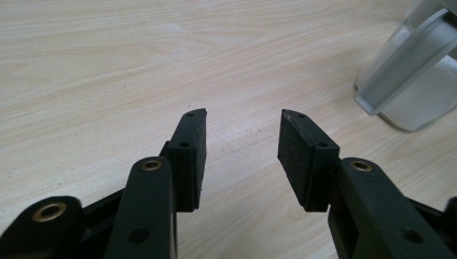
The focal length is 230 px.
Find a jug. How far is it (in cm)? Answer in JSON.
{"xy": [406, 83], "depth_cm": 15.3}
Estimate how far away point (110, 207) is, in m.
0.07
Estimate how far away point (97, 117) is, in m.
0.16
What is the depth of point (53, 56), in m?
0.18
